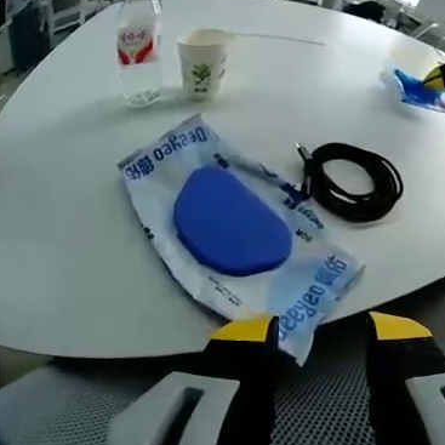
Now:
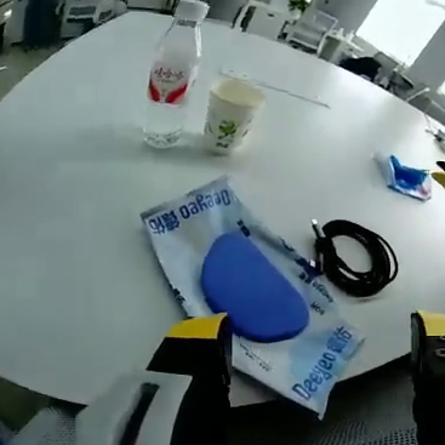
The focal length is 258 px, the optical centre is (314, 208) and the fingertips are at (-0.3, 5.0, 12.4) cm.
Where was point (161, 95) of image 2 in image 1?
[130, 57]
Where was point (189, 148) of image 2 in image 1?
[170, 101]
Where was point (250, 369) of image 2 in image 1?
[217, 304]
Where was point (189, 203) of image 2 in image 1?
[162, 145]
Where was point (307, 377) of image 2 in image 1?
[284, 314]
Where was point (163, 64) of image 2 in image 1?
[125, 29]
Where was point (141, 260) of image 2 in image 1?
[118, 207]
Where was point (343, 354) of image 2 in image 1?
[334, 287]
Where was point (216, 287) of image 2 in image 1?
[189, 222]
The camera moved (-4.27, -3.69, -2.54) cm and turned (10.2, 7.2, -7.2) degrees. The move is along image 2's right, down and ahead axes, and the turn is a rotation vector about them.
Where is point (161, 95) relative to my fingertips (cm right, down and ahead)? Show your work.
In image 1: (130, 57)
Lens distortion: too large to triangulate
Depth ~ 21.9 cm
Right of the camera ~ -16.2 cm
Down from the camera ~ -12.1 cm
Offset = (right, down, depth) - fingertips = (-16.2, -12.1, 21.9) - (-0.3, 5.0, 12.4) = (-15.9, -17.1, 9.5) cm
Between the fingers? no
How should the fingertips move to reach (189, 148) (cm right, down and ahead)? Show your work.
In image 1: (170, 101)
Lens distortion: too large to triangulate
Depth ~ 29.4 cm
Right of the camera ~ -15.8 cm
Down from the camera ~ -7.7 cm
Offset = (right, down, depth) - fingertips = (-15.8, -7.7, 29.4) - (-0.3, 5.0, 12.4) = (-15.5, -12.7, 17.0) cm
Between the fingers? no
